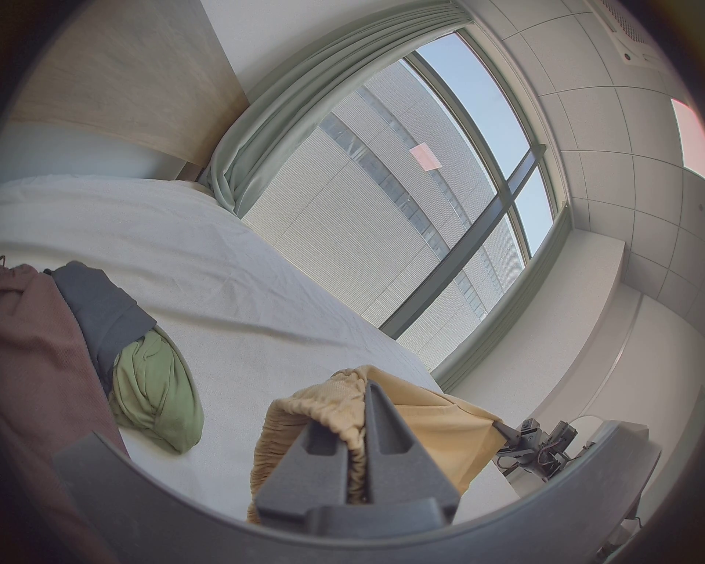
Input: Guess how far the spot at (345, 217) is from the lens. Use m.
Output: ~1.132 meters
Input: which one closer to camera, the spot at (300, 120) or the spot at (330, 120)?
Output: the spot at (300, 120)
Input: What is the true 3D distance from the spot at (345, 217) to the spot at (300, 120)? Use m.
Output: ~0.596 meters
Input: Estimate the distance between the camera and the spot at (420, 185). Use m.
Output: ~1.173 meters
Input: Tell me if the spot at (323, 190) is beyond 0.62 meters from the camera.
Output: yep
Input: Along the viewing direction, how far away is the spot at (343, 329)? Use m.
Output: ~0.792 meters
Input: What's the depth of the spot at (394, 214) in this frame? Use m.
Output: ~1.201 meters
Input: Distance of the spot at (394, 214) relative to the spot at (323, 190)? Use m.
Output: ~0.480 meters
